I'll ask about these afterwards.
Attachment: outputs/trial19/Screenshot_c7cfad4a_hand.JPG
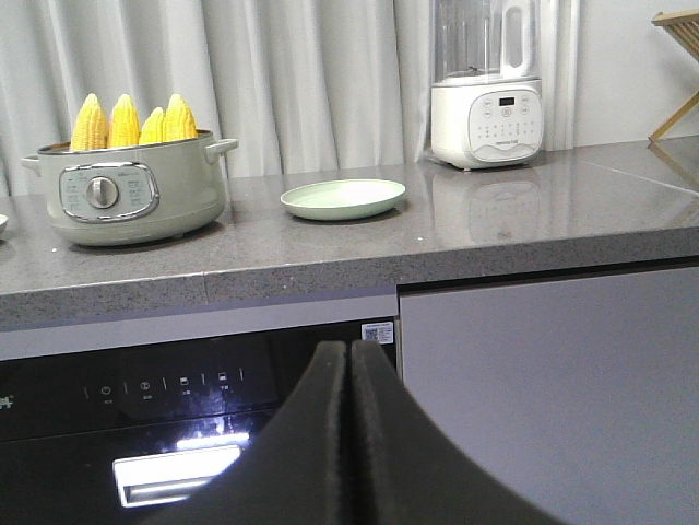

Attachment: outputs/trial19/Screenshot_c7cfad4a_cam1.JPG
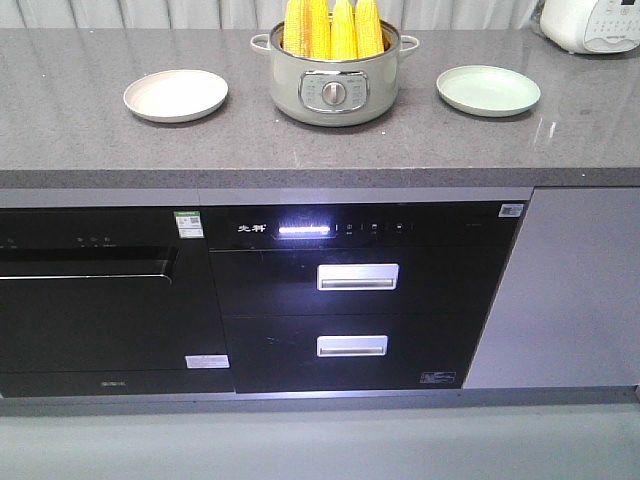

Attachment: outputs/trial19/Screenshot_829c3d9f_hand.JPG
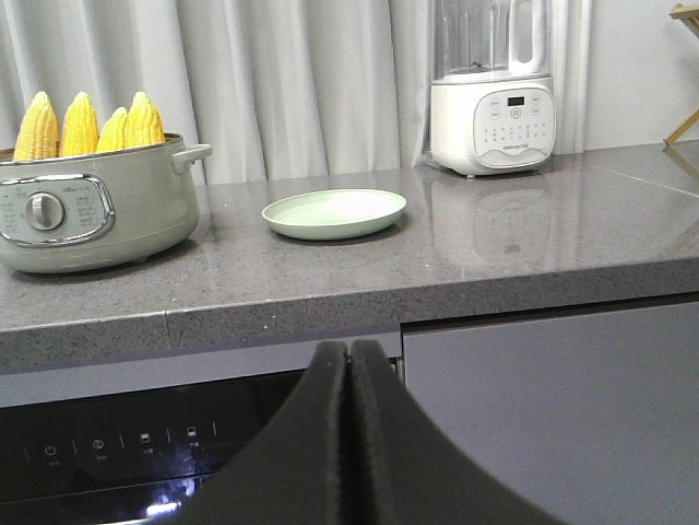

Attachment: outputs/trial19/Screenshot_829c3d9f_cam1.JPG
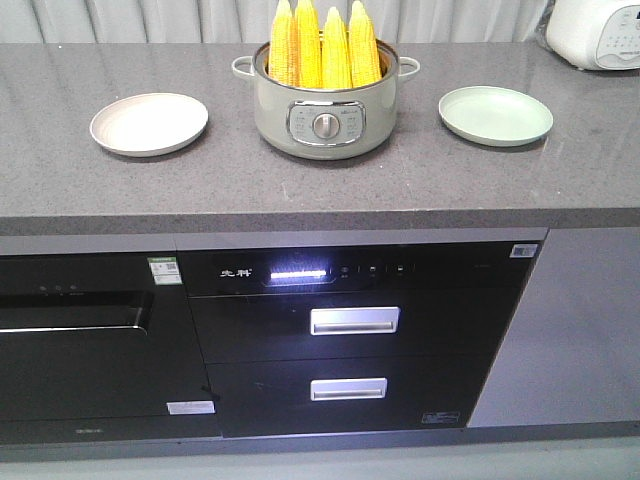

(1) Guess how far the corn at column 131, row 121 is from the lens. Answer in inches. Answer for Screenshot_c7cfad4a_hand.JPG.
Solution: About 34.1 inches
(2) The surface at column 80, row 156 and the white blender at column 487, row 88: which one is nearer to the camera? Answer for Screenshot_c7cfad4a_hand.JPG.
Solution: The surface at column 80, row 156
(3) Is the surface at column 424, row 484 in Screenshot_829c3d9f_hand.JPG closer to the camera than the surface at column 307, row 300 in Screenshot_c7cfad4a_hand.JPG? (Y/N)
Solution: Y
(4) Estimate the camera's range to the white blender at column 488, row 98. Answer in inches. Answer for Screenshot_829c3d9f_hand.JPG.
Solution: About 36.3 inches
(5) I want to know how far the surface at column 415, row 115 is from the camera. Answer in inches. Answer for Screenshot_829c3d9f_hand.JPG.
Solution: About 44.7 inches
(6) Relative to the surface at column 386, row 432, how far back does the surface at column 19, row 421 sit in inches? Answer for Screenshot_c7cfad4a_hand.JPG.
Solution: About 23.7 inches
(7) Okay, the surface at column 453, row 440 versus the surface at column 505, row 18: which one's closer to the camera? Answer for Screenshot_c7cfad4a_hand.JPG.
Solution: The surface at column 453, row 440
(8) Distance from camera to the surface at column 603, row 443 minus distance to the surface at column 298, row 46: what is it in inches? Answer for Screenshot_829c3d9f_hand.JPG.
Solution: About -16.6 inches
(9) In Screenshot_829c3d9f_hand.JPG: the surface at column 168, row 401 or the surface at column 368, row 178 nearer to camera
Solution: The surface at column 168, row 401
